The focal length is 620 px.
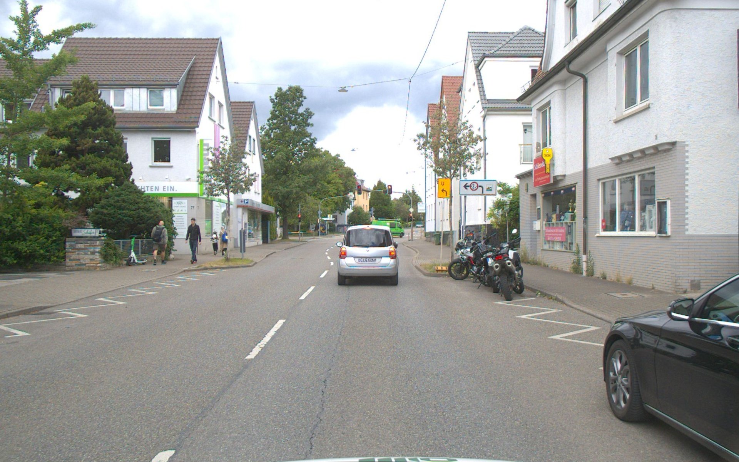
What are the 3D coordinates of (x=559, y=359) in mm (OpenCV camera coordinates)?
(2236, 1531, 7548)

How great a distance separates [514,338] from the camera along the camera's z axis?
29.4 feet

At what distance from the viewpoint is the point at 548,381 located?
6379mm

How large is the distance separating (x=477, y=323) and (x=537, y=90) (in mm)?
13828

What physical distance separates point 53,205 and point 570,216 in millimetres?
21141

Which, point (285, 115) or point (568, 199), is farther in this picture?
point (285, 115)

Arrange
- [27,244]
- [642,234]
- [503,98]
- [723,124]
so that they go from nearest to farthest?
1. [723,124]
2. [642,234]
3. [27,244]
4. [503,98]

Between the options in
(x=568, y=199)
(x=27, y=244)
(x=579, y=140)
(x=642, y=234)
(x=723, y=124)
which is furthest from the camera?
(x=568, y=199)

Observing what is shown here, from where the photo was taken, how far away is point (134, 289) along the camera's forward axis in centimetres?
1653

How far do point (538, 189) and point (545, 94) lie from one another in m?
3.57

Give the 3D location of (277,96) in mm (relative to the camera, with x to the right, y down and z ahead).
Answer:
(-11921, -15114, 75654)

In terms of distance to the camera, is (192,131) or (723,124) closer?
(723,124)

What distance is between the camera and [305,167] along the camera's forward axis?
72.3 meters

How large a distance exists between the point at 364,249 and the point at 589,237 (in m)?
6.97

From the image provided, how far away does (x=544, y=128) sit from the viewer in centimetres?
2278

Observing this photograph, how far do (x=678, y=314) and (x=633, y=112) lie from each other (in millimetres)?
12186

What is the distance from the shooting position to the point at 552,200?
23236 mm

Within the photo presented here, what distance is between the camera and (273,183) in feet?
241

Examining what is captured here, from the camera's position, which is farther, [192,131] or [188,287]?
[192,131]

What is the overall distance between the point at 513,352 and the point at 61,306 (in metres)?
10.1

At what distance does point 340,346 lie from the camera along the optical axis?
805 centimetres

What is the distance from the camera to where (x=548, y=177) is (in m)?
21.3

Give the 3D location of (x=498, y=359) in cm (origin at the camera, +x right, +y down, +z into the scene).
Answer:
(147, 150, 745)
